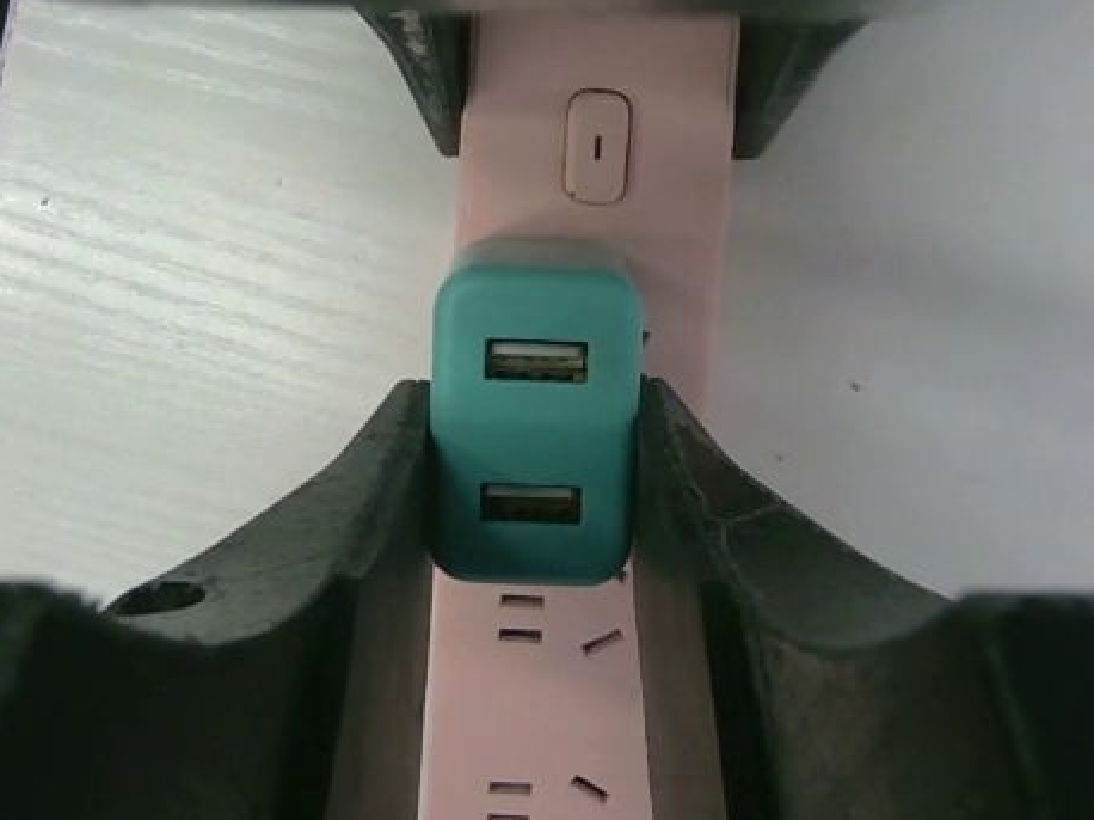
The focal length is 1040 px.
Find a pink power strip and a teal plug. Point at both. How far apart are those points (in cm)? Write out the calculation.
Pink power strip: at (595, 156), depth ≈ 16.6 cm
Teal plug: at (538, 302), depth ≈ 12.7 cm
Difference across the image ≈ 2.4 cm
Depth difference = 16.6 - 12.7 = 3.9 cm
Distance = sqrt(difference across the image^2 + depth difference^2) = sqrt(2.4^2 + 3.9^2) = 4.6 cm
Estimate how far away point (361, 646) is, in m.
0.076
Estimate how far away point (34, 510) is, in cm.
19.9
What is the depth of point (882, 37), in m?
0.195
